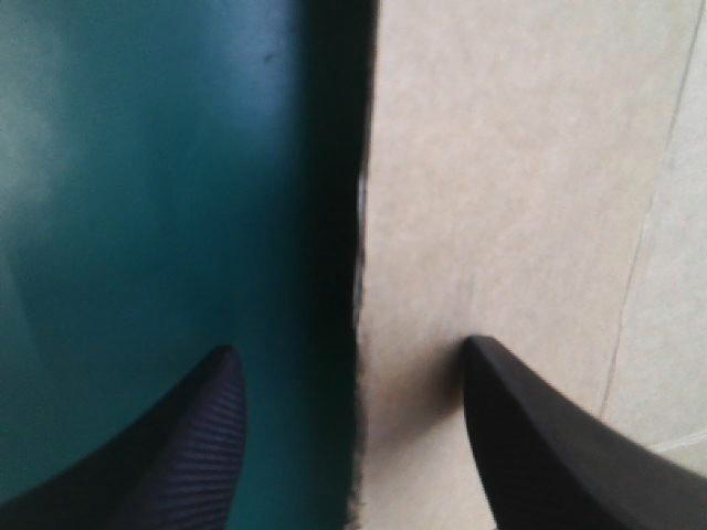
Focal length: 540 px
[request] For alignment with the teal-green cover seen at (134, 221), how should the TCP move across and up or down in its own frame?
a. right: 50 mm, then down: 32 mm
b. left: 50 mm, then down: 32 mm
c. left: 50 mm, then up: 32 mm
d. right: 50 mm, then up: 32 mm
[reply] c.
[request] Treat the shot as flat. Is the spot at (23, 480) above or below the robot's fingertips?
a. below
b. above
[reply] a.
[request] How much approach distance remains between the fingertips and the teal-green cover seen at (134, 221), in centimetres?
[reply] 1.6 cm
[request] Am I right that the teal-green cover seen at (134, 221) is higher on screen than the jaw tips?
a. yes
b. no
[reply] a.
